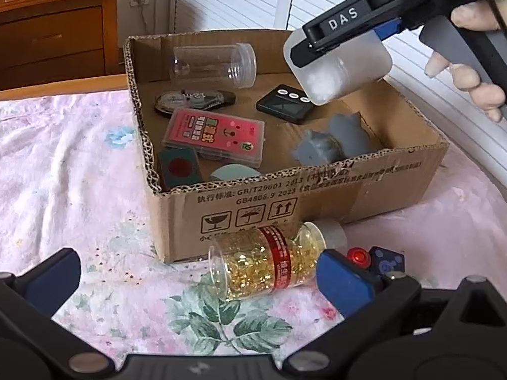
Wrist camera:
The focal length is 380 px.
Measured end to end, the pink case at column 218, row 136 is approximately 8.5 cm.
The pink case at column 218, row 136 sits 33.1 cm from the camera.
From where the picture was taken, the red label at column 277, row 242 is about 23.1 cm away.
Of the cardboard box at column 391, row 178 and the wooden nightstand at column 51, row 31, the more remote from the camera is the wooden nightstand.
